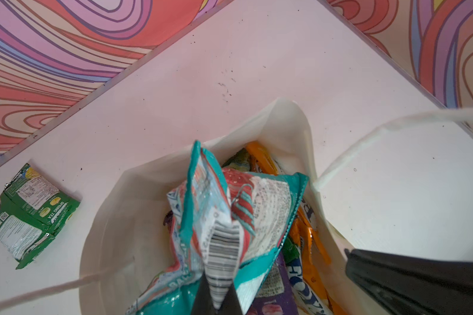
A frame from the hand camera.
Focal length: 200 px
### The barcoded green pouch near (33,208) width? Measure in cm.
13.2cm.

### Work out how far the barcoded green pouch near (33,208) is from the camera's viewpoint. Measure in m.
0.368m.

